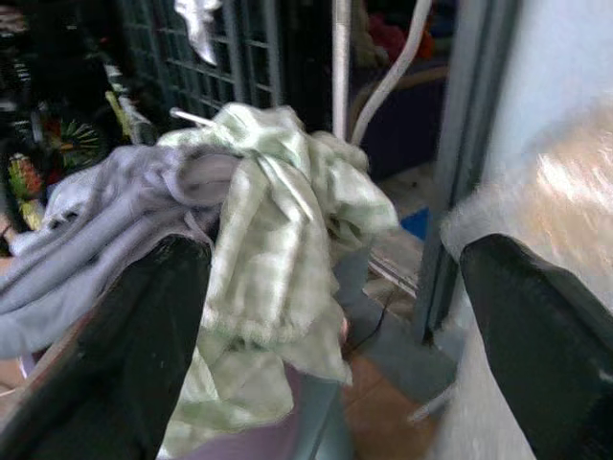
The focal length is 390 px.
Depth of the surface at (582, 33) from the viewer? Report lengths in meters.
0.58 m

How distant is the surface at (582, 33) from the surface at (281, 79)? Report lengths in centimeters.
73 cm

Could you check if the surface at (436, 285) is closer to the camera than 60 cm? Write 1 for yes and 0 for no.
0

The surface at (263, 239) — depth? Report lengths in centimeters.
34 cm

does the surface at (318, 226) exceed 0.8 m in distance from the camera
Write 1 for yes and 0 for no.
0

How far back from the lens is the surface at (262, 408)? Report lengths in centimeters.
30 cm

